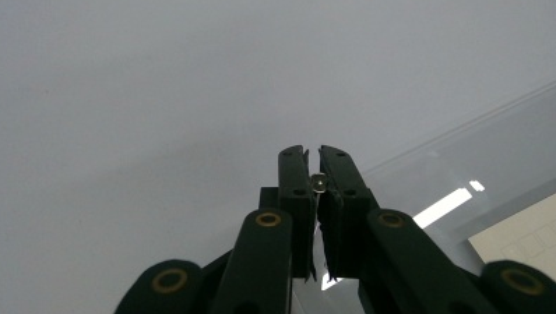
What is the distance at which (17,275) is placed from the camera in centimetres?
13.0

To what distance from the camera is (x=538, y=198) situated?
0.151 meters

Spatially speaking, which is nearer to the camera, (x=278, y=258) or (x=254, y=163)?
(x=278, y=258)

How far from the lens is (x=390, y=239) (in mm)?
66

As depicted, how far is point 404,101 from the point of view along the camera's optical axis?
170 mm

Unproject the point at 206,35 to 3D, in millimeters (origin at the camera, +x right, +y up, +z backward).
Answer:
(-43, 72, -179)

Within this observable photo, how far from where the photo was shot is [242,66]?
17.3 centimetres

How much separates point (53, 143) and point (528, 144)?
0.251m

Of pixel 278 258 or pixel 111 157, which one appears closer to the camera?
pixel 278 258

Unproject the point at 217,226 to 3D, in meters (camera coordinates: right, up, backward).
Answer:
(-0.029, -0.033, -0.144)

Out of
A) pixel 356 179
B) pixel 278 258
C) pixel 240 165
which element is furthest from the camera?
pixel 240 165

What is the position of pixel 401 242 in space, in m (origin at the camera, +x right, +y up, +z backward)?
(0.027, -0.018, -0.065)

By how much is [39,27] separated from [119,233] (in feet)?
0.445

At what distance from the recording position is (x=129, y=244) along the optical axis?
5.46 inches

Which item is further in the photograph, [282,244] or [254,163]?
[254,163]

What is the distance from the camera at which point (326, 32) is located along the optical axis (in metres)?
0.183

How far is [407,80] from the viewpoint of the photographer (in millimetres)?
174

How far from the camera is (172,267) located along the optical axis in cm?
6.2

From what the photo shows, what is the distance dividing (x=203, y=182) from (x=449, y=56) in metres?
0.161

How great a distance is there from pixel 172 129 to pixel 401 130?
12.2 centimetres

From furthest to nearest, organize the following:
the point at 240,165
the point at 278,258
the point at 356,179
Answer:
the point at 240,165
the point at 356,179
the point at 278,258

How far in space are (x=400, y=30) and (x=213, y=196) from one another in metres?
0.150

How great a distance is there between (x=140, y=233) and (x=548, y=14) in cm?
27.8
